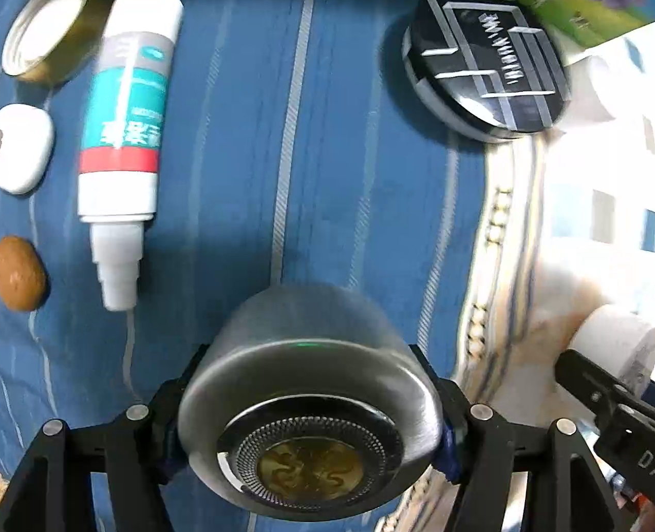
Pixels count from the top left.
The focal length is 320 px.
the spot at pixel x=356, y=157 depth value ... 12 cm
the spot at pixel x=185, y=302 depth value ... 13 cm
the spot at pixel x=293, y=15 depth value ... 11 cm
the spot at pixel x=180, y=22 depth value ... 10 cm
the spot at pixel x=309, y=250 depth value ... 13 cm
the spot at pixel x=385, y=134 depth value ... 12 cm
